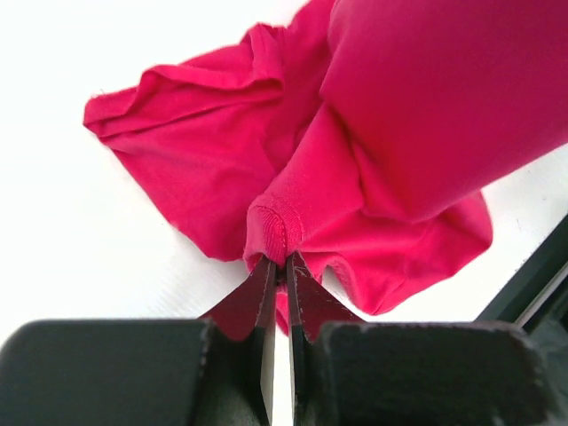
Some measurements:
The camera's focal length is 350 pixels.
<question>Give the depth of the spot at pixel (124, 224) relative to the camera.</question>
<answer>0.255 meters</answer>
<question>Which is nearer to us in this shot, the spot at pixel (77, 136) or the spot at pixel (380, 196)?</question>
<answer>the spot at pixel (380, 196)</answer>
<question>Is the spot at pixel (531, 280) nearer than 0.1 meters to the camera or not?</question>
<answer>no</answer>
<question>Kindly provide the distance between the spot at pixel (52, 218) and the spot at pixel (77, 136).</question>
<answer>0.063 meters</answer>
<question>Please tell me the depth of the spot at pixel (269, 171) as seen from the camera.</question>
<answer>0.244 meters</answer>
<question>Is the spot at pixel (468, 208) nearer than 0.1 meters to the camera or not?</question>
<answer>no</answer>
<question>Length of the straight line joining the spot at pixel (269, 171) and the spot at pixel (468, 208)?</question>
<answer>0.143 meters</answer>
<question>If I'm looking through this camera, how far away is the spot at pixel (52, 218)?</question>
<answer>0.252 meters</answer>
